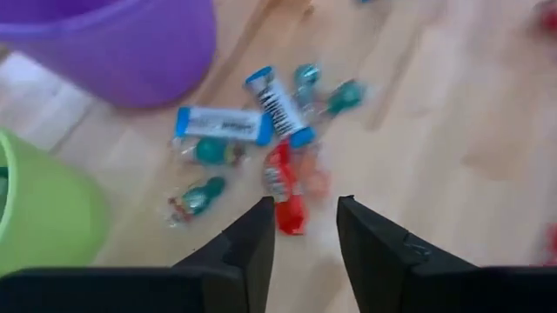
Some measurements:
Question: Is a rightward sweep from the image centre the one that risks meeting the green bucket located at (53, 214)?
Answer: no

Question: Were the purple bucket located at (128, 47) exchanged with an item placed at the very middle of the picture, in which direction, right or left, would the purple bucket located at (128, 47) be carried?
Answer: right

